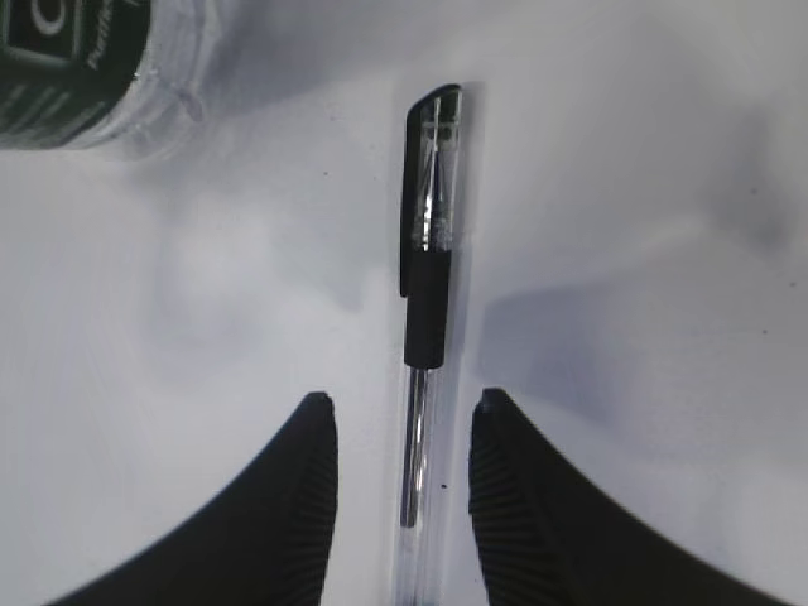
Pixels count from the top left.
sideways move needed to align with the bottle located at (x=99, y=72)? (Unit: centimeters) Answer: left: 5.6
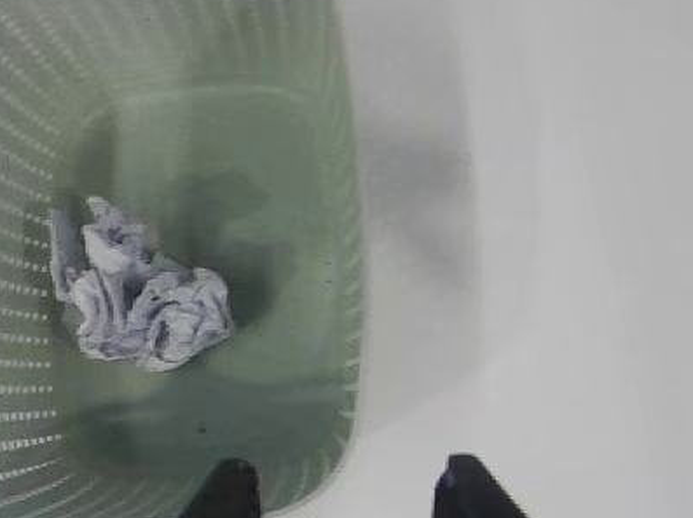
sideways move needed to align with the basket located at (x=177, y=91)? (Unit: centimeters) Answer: left: 6.9
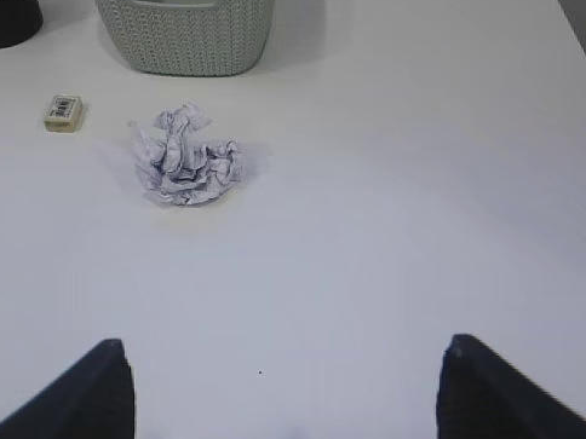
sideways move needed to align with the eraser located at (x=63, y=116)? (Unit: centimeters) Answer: left: 16.7
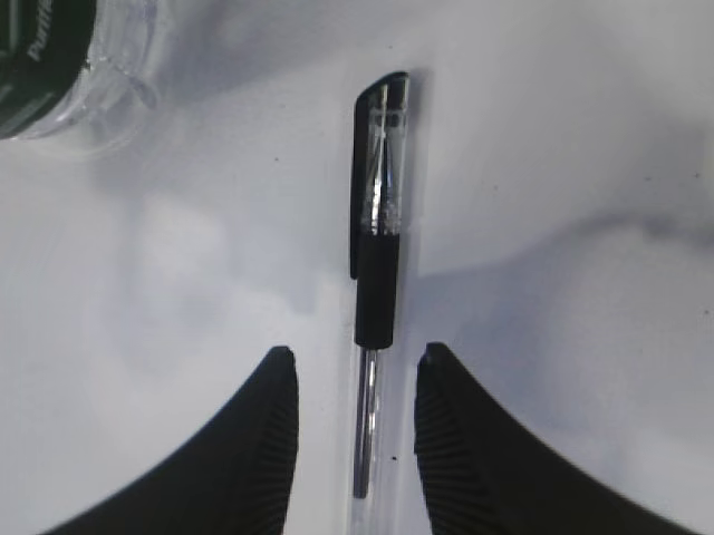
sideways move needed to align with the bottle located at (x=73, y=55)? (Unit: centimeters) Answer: left: 5.5
